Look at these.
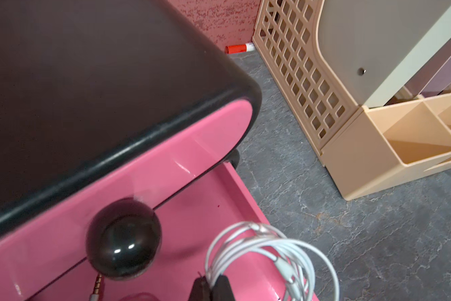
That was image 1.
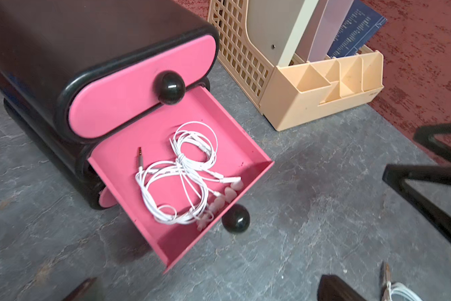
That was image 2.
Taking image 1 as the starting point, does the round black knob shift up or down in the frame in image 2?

up

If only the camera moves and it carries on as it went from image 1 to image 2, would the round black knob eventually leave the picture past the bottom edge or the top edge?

the top edge

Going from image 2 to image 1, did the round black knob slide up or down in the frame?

down

